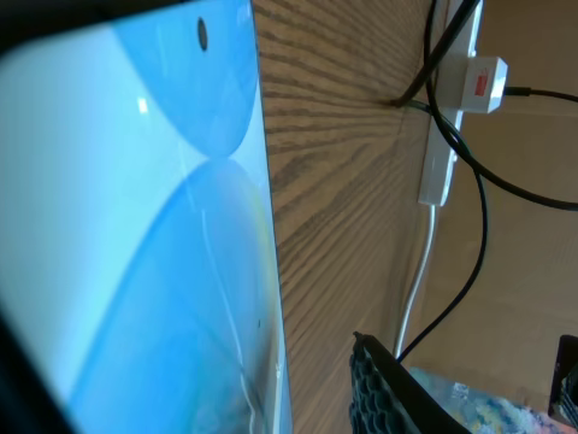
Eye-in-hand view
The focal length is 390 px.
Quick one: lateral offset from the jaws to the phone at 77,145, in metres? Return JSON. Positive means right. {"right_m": -0.025}
